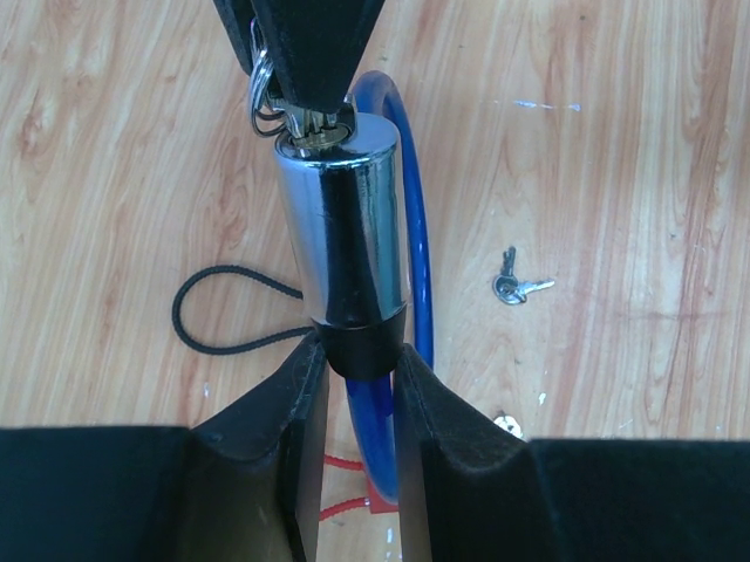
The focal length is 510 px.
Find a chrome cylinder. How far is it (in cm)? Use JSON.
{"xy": [340, 178], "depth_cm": 8.7}
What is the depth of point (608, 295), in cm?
30.8
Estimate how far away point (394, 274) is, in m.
0.106
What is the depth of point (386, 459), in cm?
15.0
